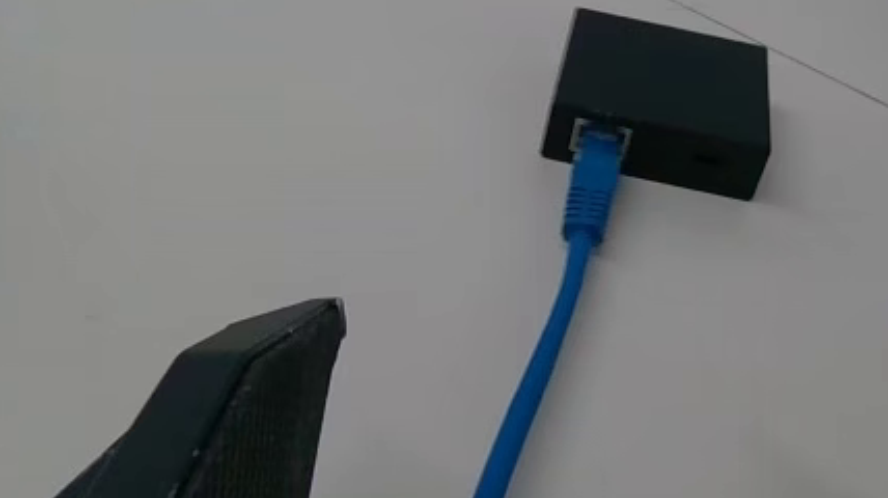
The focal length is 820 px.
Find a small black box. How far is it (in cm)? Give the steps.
Pixel: (681, 92)
Opposite edges: (560, 82), (769, 126)
Span in pixels = sqrt((769 - 560)^2 + (126 - 82)^2) = 214 px
Real span ≈ 5.5 cm
Distance = focal length * real span / span in pixels = 820 * 5.5 / 214 = 21.1 cm
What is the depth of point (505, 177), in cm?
20.6
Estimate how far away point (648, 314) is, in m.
0.183
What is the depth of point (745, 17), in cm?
27.7
